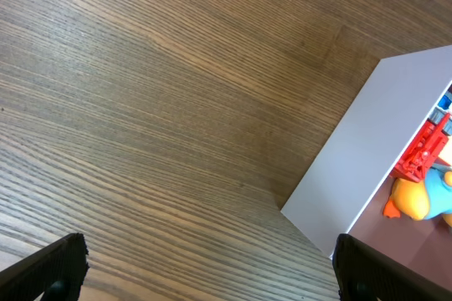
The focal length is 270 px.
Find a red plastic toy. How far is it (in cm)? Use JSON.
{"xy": [416, 161], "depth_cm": 22.4}
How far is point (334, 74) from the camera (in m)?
0.273
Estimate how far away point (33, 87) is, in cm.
23.4
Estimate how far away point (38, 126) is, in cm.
24.0
